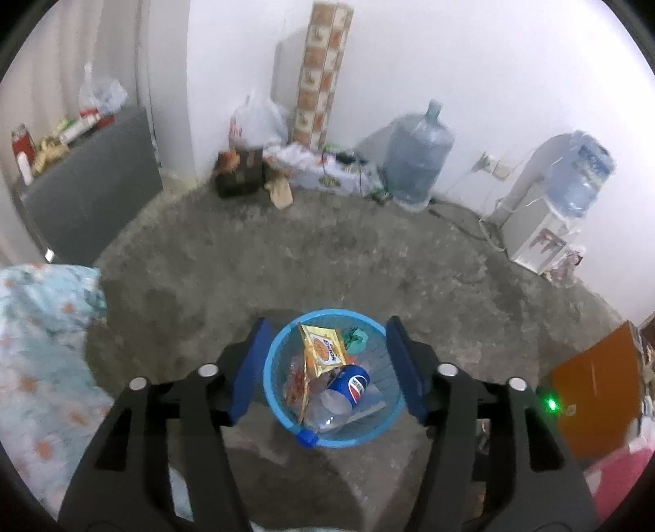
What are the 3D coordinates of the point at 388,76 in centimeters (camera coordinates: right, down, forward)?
(26.6, -83.0, 88.4)

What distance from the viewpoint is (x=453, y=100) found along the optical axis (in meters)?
0.86

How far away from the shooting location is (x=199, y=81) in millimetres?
671

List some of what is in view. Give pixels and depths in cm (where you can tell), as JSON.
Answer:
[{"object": "orange board", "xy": [598, 393]}, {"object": "floral cloth", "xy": [45, 327]}, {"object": "grey cabinet", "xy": [90, 192]}, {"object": "dispenser", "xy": [536, 233], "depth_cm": 88.8}, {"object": "Pepsi bottle", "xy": [348, 389]}, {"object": "blue mesh trash basket", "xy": [273, 393]}]

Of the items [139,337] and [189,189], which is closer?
[139,337]

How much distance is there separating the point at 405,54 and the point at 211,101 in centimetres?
84.8

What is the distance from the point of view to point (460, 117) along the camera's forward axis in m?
0.90

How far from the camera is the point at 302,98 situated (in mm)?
927

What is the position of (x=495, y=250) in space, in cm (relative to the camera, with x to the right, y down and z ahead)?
(82.7, -5.8, 105.6)

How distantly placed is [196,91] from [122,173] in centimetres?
40.9

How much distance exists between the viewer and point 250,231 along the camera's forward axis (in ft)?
2.77

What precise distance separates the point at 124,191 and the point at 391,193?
112.3 cm

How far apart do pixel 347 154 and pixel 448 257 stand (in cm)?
64.4

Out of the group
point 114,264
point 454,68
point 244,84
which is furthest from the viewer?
point 244,84

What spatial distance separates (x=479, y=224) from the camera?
1.16 metres

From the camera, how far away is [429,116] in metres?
0.86

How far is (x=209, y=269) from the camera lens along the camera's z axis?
2.358 ft

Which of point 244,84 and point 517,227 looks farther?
point 517,227
